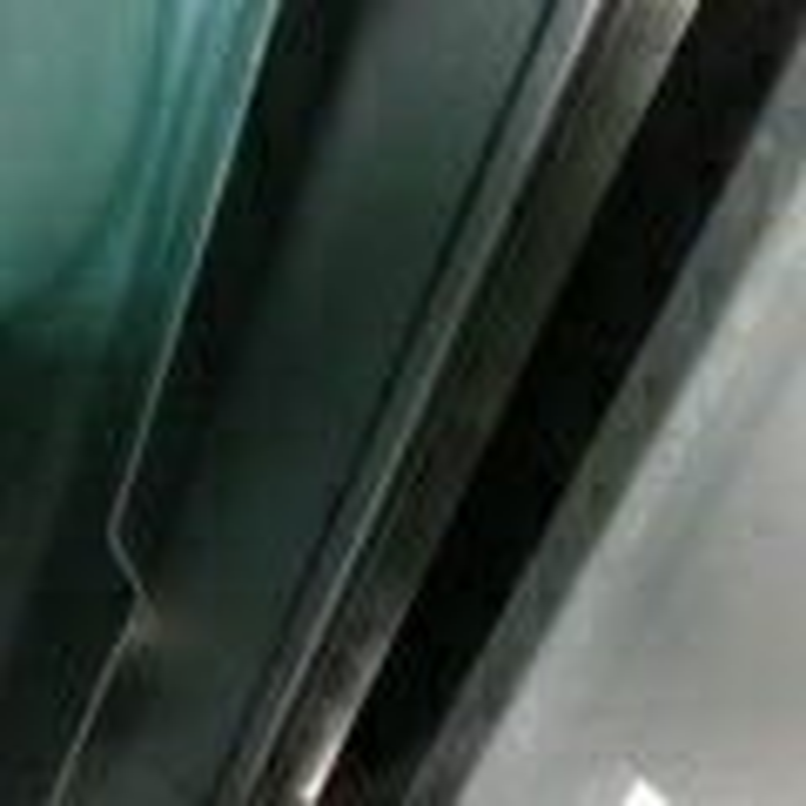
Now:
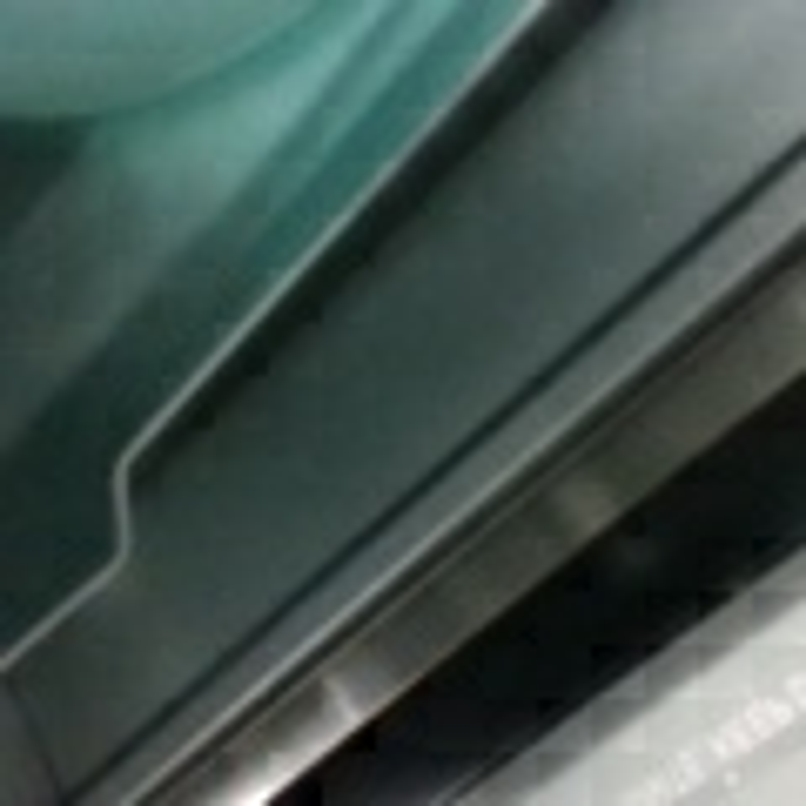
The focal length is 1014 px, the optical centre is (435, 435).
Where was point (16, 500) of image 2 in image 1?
[62, 583]
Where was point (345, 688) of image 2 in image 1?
[365, 629]
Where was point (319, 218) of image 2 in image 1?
[161, 325]
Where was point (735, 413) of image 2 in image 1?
[541, 317]
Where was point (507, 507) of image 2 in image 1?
[420, 450]
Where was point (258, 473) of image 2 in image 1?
[239, 502]
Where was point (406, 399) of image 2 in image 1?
[318, 403]
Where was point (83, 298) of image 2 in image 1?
[48, 432]
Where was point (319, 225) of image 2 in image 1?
[162, 330]
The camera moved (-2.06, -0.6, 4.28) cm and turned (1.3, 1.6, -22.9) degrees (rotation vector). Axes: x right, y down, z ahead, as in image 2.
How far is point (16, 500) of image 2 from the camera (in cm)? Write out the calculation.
In image 1: (62, 583)
Lens distortion: small
Without the rotation = (62, 583) rotated by (-1.3, -1.6, 22.9) degrees = (-4, 443)
Shift in y = 443 - 500 = -57 px
Pixels from centre = 443 - 435 = 8 px
Depth = (focal length * move down - pixels from centre * move ahead) / shift = (1014 * (-0.6) - 8 * 4.28) / (-57) = (-608.4 - 34.24) / (-57) = -642.64 / (-57) = 11.3 cm
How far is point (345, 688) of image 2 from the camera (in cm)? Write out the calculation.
In image 1: (365, 629)
Lens distortion: small
Without the rotation = (365, 629) rotated by (-1.3, -1.6, 22.9) degrees = (262, 604)
Shift in y = 604 - 688 = -84 px
Pixels from centre = 604 - 435 = 169 px
Depth = (focal length * move down - pixels from centre * move ahead) / shift = (1014 * (-0.6) - 169 * 4.28) / (-84) = (-608.4 - 723.32) / (-84) = -1331.72 / (-84) = 15.9 cm
